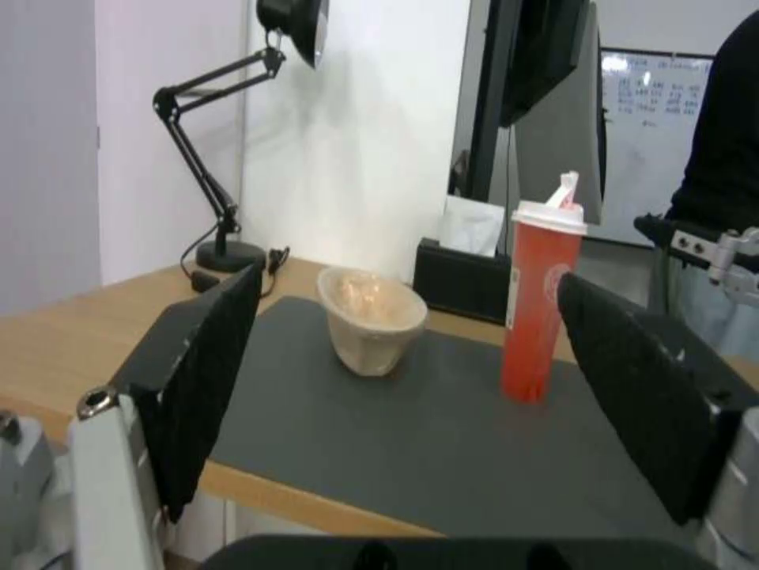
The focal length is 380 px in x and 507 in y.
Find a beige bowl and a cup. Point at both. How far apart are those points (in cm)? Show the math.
Beige bowl: pixel (380, 331), depth ≈ 42.9 cm
Cup: pixel (549, 234), depth ≈ 44.1 cm
Difference across the image ≈ 21.3 cm
Depth difference = 44.1 - 42.9 = 1.2 cm
Total distance = √(difference across the image² + depth difference²) = √(21.3² + 1.2²) = 21.3 cm
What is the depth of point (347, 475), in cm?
33.4
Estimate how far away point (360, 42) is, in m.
0.896
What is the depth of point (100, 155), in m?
1.027
